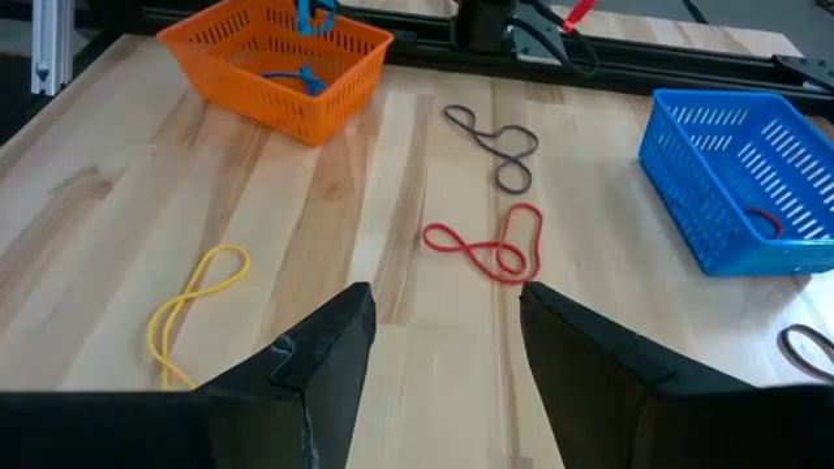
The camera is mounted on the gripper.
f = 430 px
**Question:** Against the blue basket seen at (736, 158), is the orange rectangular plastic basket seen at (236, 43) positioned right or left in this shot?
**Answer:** Left

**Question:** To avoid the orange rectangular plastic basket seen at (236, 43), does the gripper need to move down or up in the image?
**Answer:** Down

